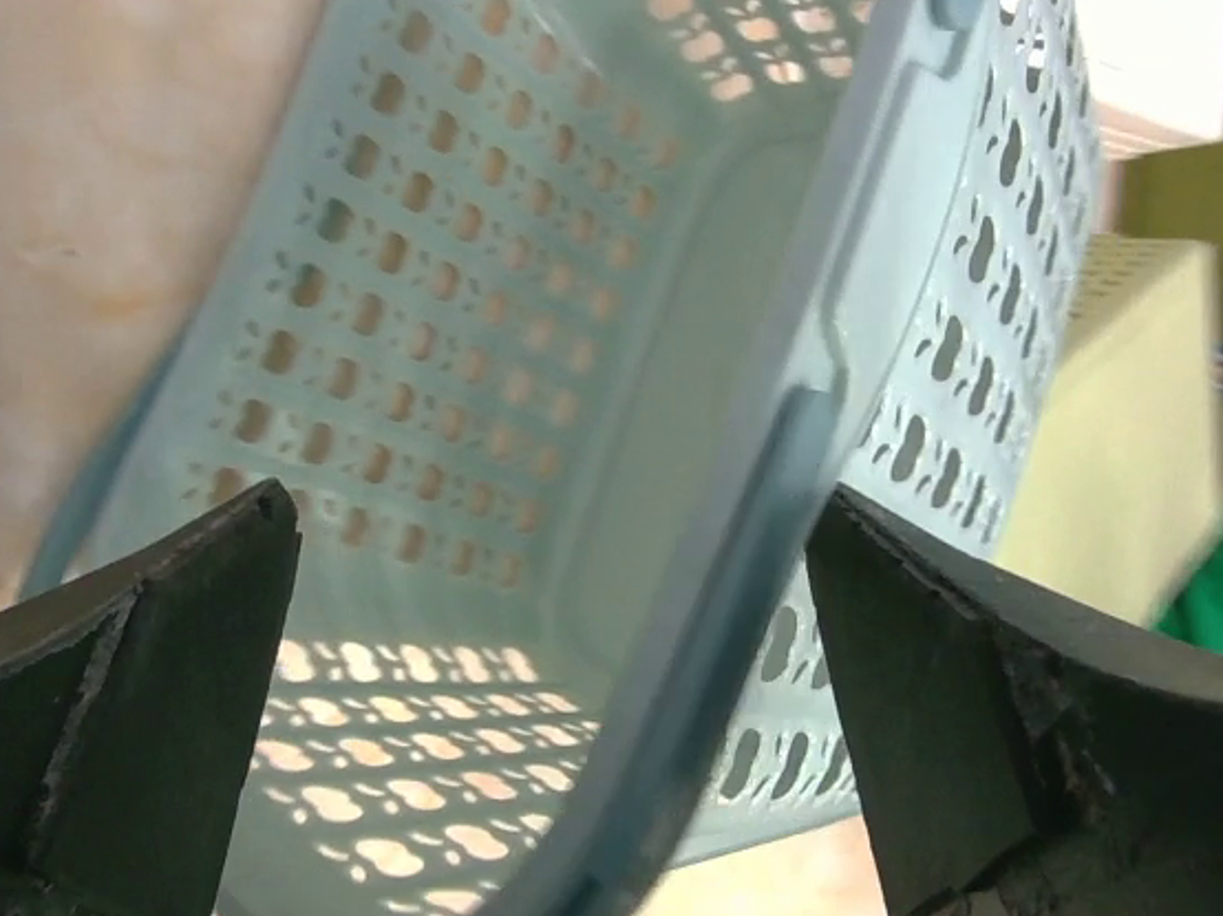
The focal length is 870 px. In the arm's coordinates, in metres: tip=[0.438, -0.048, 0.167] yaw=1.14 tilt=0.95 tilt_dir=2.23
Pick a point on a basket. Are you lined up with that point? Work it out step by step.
Basket: at (559, 303)
Spot straight below the gripper: (550, 505)
Offset right in the image ≈ 0.099 m
Offset up in the image ≈ 0.042 m
Image right, in the arm's axes = (cos(yaw), sin(yaw)) = (cos(1.14), sin(1.14)) = (0.418, 0.909)
Image up, in the arm's axes = (-sin(yaw), cos(yaw)) = (-0.909, 0.418)
Move = offset right × image right + offset up × image up = 0.099 × (0.418, 0.909) + 0.042 × (-0.909, 0.418) = (0.003, 0.108) m
Goal = tip + move = (0.438, -0.048) + (0.003, 0.108) = (0.441, 0.060) m
Length of the move = √(0.003² + 0.108²) = 0.108 m
Lined up (within 0.02 m)? 0.108 ≥ 0.02, so no
